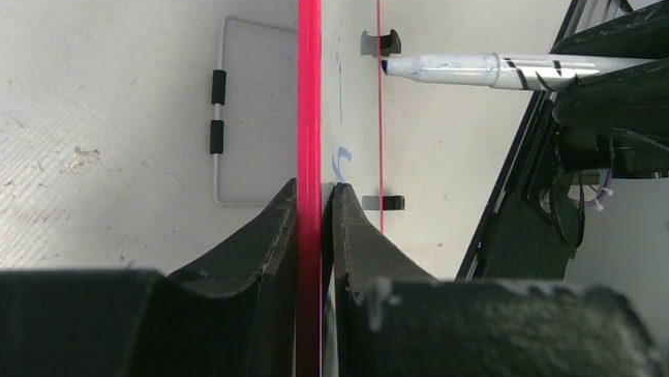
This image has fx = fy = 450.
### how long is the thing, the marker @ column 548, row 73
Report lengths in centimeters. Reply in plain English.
Around 5.8 cm, longest side.

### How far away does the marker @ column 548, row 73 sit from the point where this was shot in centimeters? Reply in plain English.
Looks like 12.1 cm.

